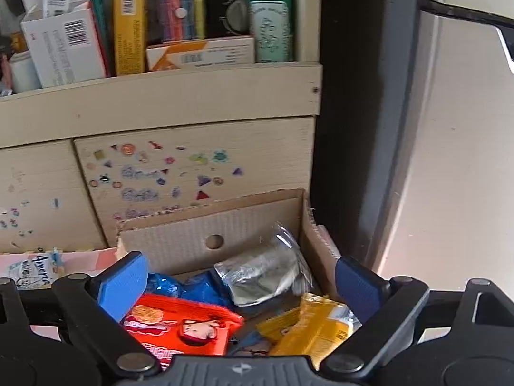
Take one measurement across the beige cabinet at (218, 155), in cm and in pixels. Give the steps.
Physical size ≈ 26.7 cm
Endpoints: (89, 193), (314, 127)
Apparent size = √((314 - 89)² + (193 - 127)²) = 234 px
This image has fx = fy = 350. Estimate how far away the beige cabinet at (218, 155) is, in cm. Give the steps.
Distance from the camera = focal length × physical size / apparent size = 350 × 26.7 / 234 = 39.9 cm
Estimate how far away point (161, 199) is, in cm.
40.3
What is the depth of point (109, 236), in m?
0.423
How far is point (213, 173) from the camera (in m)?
0.392
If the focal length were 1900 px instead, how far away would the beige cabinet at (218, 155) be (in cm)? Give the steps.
Distance from the camera = focal length × physical size / apparent size = 1900 × 26.7 / 234 = 216.8 cm
